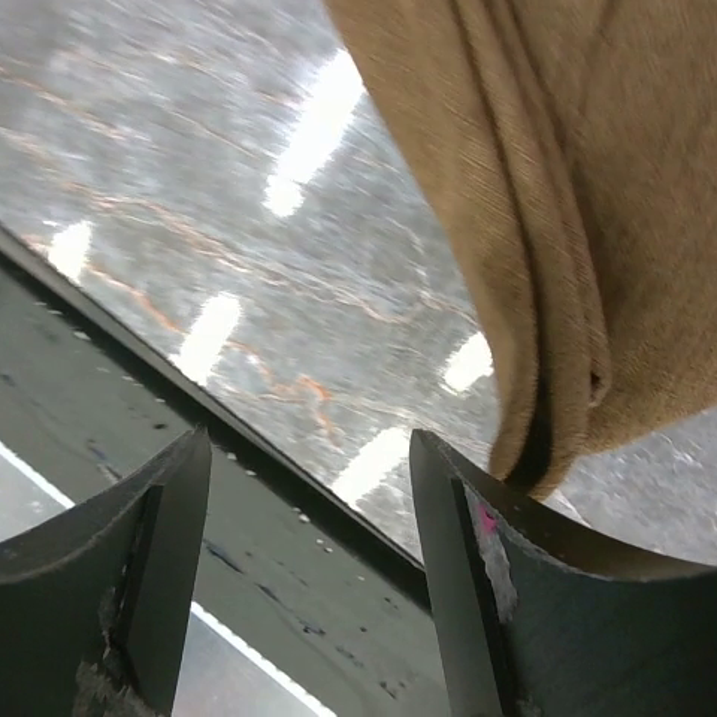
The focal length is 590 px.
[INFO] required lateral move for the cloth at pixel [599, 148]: right
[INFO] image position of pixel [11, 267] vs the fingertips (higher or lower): higher
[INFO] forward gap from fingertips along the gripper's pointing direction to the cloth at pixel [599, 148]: 5 centimeters
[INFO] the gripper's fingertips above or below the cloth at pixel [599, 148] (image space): below
